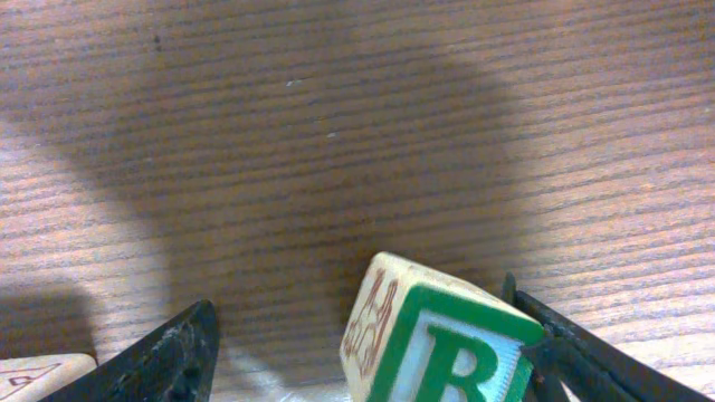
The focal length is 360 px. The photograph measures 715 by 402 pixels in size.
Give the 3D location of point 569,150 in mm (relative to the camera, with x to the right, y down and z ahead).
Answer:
(61, -14, 102)

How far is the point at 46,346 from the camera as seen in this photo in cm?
9.6

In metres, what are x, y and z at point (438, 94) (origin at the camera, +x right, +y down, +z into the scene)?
(0.024, -0.029, 0.101)

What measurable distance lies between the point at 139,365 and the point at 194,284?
0.118ft

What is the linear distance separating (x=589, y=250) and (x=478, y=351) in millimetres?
58

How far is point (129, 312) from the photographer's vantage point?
0.097 meters

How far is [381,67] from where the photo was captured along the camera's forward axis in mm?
100

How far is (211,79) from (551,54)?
95 mm

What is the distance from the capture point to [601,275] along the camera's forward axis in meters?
0.102

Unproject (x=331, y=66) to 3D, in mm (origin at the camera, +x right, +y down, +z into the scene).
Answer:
(-6, -37, 100)

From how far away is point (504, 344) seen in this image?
67mm

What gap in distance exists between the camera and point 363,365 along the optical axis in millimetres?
73

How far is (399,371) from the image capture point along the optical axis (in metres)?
0.066

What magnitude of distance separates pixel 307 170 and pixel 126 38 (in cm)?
6.1

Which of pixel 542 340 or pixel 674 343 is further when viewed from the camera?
pixel 674 343

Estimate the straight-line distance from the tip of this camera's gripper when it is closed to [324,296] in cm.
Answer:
1.2

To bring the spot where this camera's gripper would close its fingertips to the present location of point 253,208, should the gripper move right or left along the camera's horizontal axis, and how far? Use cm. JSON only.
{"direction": "left", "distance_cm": 2.7}

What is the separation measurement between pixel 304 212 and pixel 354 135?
0.025 metres

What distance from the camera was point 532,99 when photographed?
0.102 meters

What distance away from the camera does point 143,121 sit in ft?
0.321

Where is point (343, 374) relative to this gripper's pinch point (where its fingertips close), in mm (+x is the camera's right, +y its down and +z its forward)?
(-3, 13, 4)

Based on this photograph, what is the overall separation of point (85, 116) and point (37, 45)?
0.023m

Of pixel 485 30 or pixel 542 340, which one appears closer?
pixel 542 340
